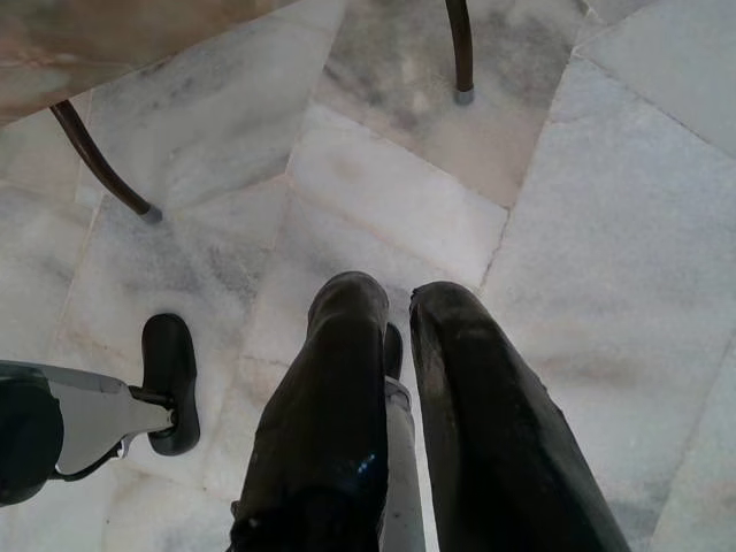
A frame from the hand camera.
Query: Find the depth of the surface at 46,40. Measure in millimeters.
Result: That's 348 millimeters.
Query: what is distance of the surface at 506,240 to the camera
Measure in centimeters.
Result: Roughly 62.6 centimeters from the viewpoint.
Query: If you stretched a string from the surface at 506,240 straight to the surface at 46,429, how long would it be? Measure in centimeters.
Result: 53.6 centimeters or so.
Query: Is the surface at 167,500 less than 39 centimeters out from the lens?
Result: no
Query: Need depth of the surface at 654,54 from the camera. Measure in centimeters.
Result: Depth: 62.2 centimeters.
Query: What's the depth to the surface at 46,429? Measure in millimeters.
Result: Roughly 349 millimeters.
